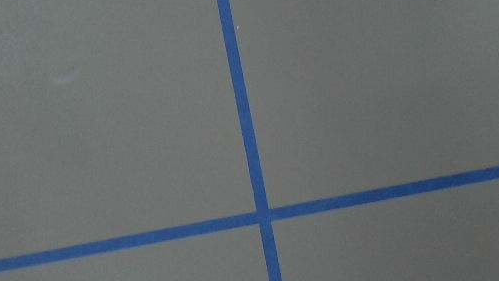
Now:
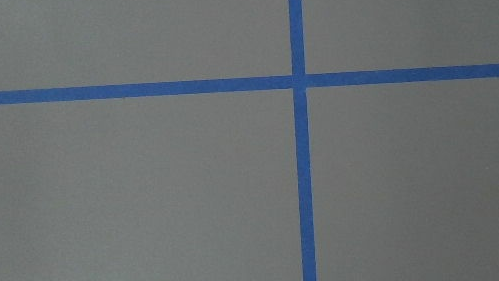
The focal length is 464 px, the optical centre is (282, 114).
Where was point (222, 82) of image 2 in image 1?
[192, 227]
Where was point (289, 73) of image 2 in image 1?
[253, 210]
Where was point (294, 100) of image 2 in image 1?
[261, 235]
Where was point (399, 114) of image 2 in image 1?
[361, 235]
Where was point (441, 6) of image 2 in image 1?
[384, 129]
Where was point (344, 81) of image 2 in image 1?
[305, 211]
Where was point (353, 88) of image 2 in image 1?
[315, 216]
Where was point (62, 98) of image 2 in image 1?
[45, 262]
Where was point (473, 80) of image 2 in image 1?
[424, 194]
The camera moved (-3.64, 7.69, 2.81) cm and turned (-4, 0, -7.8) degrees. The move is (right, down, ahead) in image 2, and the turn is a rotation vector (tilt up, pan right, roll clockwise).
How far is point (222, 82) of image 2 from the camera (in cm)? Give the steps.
In image 1: (192, 227)
Lens distortion: small
Without the rotation = (192, 227) rotated by (4, 0, 7.8) degrees = (181, 180)
Shift in y = 180 - 82 = 98 px
Pixels from centre = 180 - 114 = 66 px
Depth = (focal length * move down - pixels from centre * move ahead) / shift = (464 * 7.69 - 66 * 2.81) / 98 = (3568.16 - 185.46) / 98 = 3382.7 / 98 = 34.5 cm
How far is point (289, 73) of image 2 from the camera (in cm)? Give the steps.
In image 1: (253, 210)
Lens distortion: small
Without the rotation = (253, 210) rotated by (4, 0, 7.8) degrees = (243, 172)
Shift in y = 172 - 73 = 99 px
Pixels from centre = 172 - 114 = 58 px
Depth = (focal length * move down - pixels from centre * move ahead) / shift = (464 * 7.69 - 58 * 2.81) / 99 = (3568.16 - 162.98) / 99 = 3405.18 / 99 = 34.4 cm
